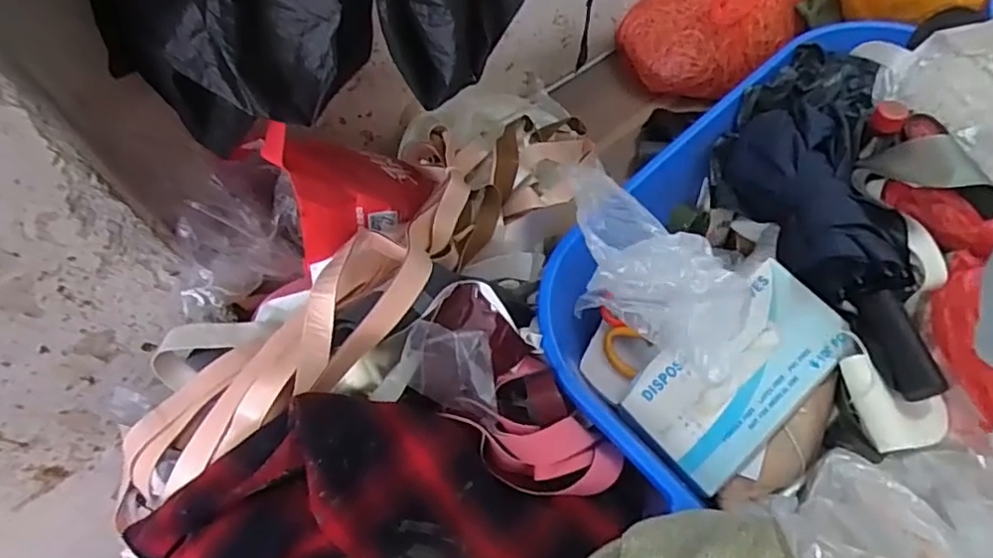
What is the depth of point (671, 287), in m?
0.49
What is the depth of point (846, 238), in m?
0.53
